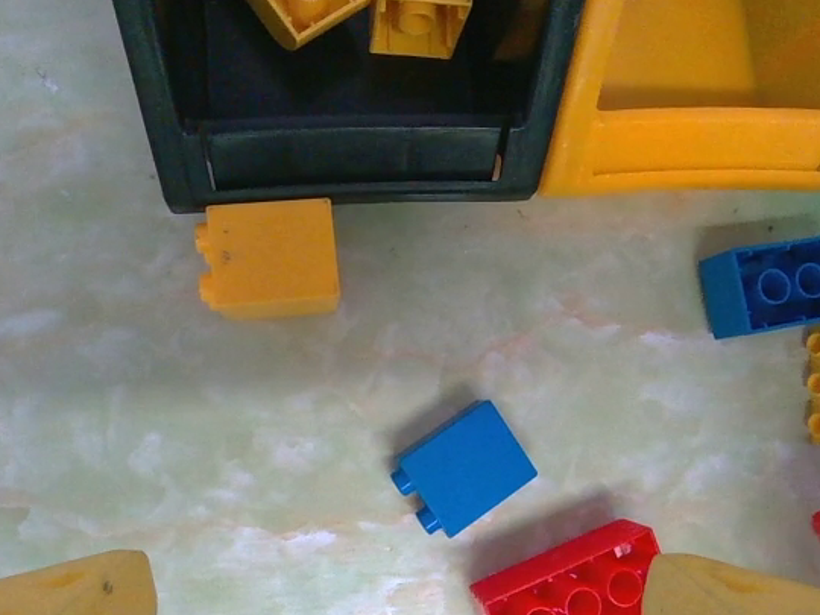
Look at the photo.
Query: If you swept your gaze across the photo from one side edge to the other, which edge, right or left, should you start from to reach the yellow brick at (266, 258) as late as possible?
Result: Right.
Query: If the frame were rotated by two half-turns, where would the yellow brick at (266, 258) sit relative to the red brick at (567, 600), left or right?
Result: Left.
